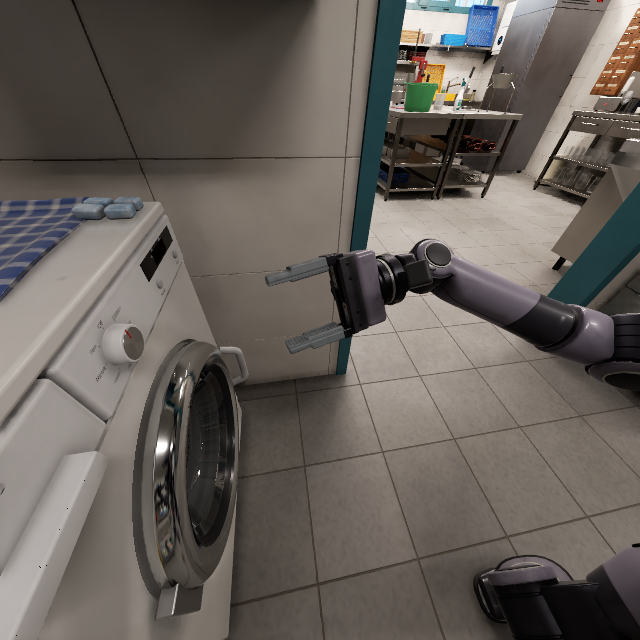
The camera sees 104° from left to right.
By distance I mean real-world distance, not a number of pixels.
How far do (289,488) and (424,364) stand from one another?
83.3cm

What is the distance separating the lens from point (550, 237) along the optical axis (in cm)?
241.8

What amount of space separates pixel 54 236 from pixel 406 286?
47.6 centimetres

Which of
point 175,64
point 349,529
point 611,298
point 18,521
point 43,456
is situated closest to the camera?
point 18,521

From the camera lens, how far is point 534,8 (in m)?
3.20

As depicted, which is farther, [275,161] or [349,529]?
[349,529]

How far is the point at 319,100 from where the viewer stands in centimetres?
51.6

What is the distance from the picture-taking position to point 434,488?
87.1cm

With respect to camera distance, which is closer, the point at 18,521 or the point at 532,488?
the point at 18,521

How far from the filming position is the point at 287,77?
1.590ft

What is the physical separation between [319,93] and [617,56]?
16.145 feet

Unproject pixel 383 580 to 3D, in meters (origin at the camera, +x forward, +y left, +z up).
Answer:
(0.705, -0.180, -0.738)

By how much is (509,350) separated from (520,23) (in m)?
4.96

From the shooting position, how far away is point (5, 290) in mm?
260

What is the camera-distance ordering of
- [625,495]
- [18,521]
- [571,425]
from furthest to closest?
[571,425] > [625,495] > [18,521]

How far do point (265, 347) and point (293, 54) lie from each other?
82.5cm

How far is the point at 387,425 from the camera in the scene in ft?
3.38

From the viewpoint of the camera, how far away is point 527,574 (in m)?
0.41

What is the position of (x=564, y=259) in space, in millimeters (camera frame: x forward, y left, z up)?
(1899, -1865, 461)

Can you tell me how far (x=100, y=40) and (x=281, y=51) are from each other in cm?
30.1

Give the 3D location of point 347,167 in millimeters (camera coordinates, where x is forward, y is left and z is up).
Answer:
(609, -67, 373)

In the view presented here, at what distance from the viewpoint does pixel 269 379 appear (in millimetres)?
1151
